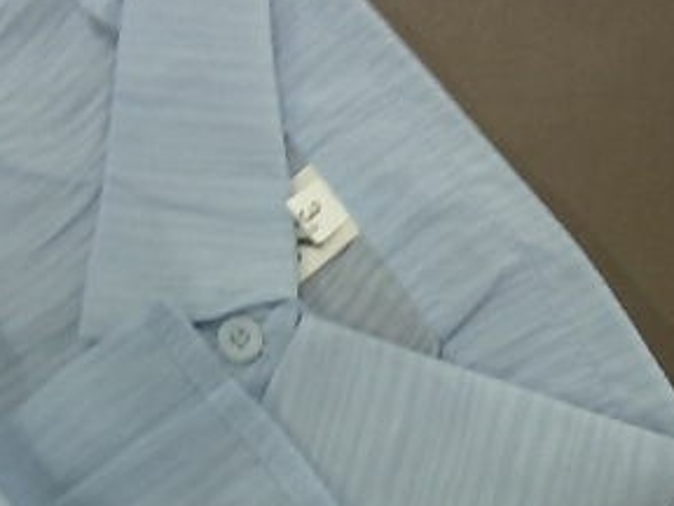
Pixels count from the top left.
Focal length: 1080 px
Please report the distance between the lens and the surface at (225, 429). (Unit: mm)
roughly 277 millimetres
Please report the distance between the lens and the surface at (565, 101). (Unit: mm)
roughly 284 millimetres
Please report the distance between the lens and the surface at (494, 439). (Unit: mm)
roughly 259 millimetres
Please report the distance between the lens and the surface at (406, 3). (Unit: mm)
roughly 301 millimetres
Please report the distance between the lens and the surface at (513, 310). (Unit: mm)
roughly 271 millimetres
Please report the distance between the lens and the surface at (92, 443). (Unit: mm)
roughly 285 millimetres
